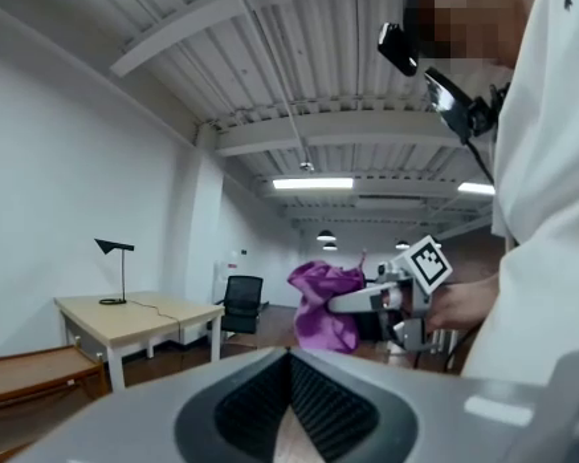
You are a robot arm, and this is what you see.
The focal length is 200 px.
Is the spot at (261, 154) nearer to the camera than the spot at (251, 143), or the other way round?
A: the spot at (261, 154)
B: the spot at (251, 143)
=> B
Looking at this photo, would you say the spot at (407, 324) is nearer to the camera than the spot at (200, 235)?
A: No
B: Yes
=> B
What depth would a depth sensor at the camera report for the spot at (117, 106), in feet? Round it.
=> 4 ft
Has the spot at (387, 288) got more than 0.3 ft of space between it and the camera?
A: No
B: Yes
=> B
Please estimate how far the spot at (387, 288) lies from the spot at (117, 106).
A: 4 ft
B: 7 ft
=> B
